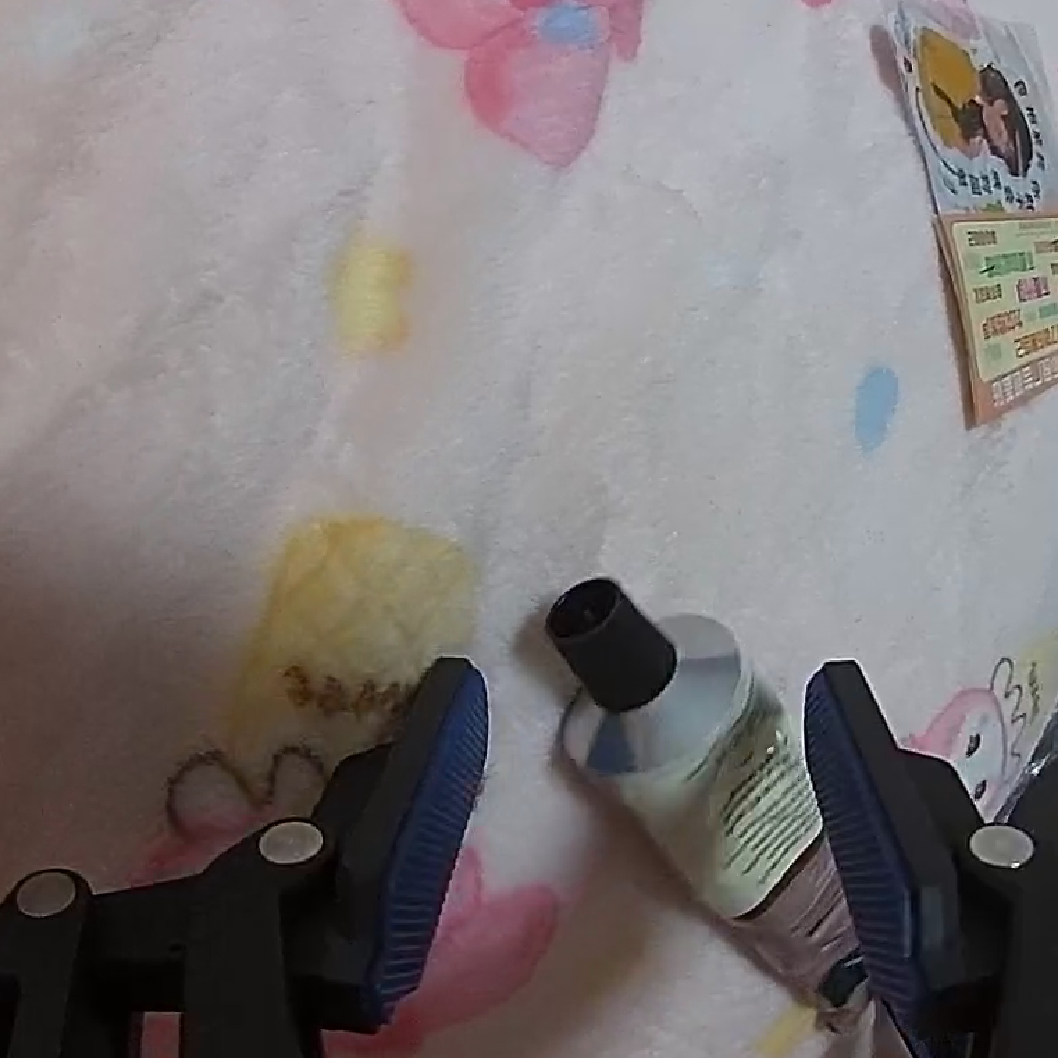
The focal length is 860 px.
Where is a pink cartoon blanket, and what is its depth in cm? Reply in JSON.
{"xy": [228, 132], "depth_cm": 9.5}
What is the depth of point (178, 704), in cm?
9.2
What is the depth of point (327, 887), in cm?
7.2
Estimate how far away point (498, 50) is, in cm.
12.5
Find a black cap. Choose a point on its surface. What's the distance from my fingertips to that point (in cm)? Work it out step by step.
Where the fingertips would meet: pixel (632, 688), depth ≈ 13.1 cm
Black cap: pixel (623, 659), depth ≈ 12.2 cm
Forward = object depth - fingertip depth = 12.2 - 13.1 = -0.9 cm
Right of the fingertips ≈ -0.1 cm
Down from the fingertips ≈ -0.6 cm
Total distance = √(forward² + right² + down²) = √((-0.9)² + (-0.1)² + (-0.6)²) = 1.1 cm
